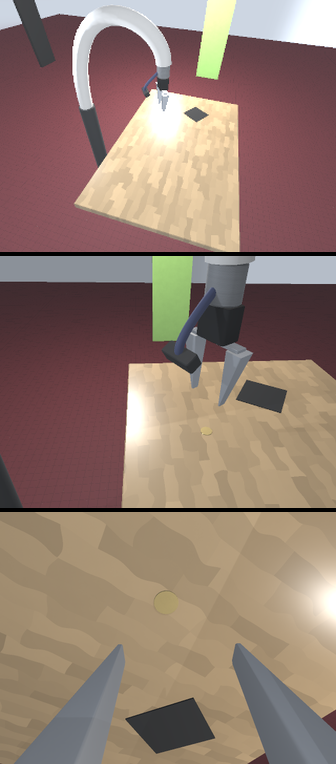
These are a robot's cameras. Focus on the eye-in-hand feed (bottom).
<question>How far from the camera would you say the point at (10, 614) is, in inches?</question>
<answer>The depth is 8.2 inches.</answer>
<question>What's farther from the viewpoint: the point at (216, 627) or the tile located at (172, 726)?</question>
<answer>It would be the tile located at (172, 726).</answer>
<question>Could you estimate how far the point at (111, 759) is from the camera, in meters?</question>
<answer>It's about 0.369 meters away.</answer>
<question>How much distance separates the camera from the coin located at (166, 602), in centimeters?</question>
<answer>The coin located at (166, 602) sits about 20.4 centimeters away.</answer>
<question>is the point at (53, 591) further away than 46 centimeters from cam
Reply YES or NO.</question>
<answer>NO</answer>
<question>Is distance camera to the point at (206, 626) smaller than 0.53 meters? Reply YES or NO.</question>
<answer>YES</answer>
